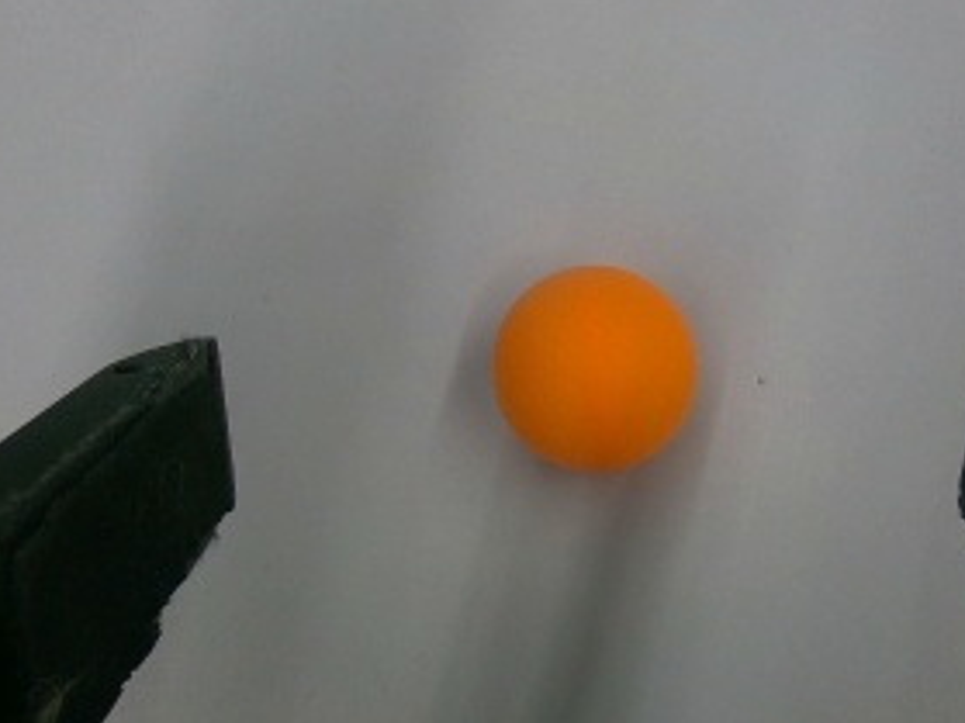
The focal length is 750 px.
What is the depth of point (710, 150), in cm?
18.3
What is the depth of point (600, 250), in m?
0.182
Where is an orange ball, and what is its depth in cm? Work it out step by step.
Pixel: (593, 347)
Opposite edges: (594, 268), (594, 468)
Size in pixels = 468 - 268 = 200 px
Actual size: about 3.8 cm
Distance from the camera = focal length * actual size / size in pixels = 750 * 3.8 / 200 = 14.2 cm
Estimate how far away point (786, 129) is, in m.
0.181
